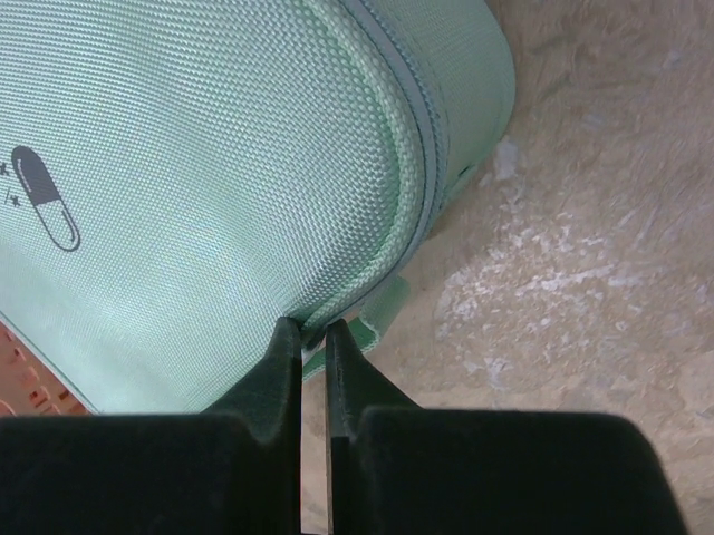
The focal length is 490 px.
With the spot at pixel (315, 98) set to zero depth, the spot at pixel (491, 259) sits at 10 centimeters.
The distance between the lens and the spot at pixel (338, 76) is 10 centimeters.
The camera's distance to the spot at pixel (341, 161) comes out to 11 centimeters.
